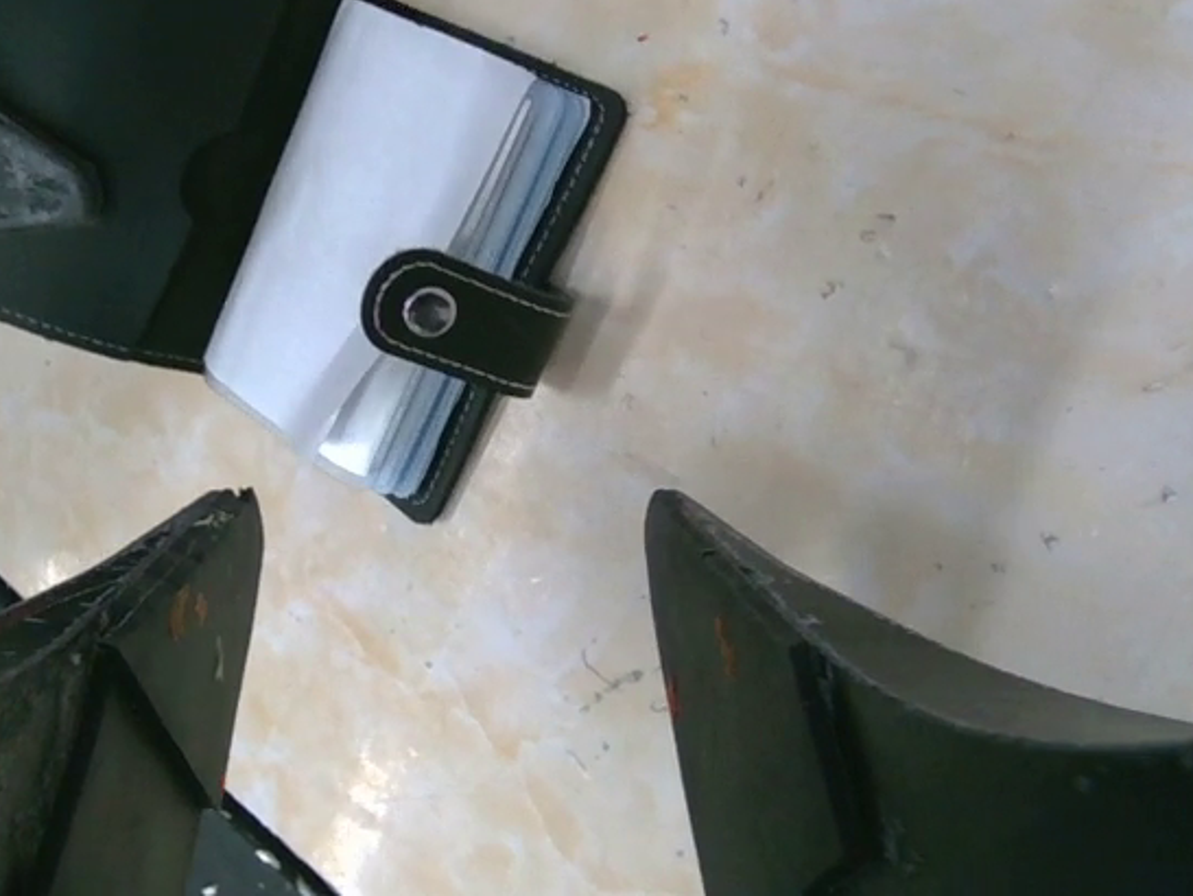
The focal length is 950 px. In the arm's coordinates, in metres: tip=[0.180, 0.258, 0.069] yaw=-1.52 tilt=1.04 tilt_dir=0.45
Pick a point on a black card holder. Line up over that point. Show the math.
Black card holder: at (145, 16)
Spot straight below the gripper: (604, 488)
Offset right in the image ≈ -0.074 m
Offset up in the image ≈ 0.097 m
Image right, in the arm's axes = (cos(yaw), sin(yaw)) = (cos(-1.52), sin(-1.52)) = (0.051, -0.999)
Image up, in the arm's axes = (-sin(yaw), cos(yaw)) = (0.999, 0.051)
Move = offset right × image right + offset up × image up = -0.074 × (0.051, -0.999) + 0.097 × (0.999, 0.051) = (0.093, 0.079) m
Target = tip + move = (0.180, 0.258) + (0.093, 0.079) = (0.273, 0.337) m
Distance to move = √(0.093² + 0.079²) = 0.122 m
Lined up already (within 0.02 m)? 0.122 ≥ 0.02, so no
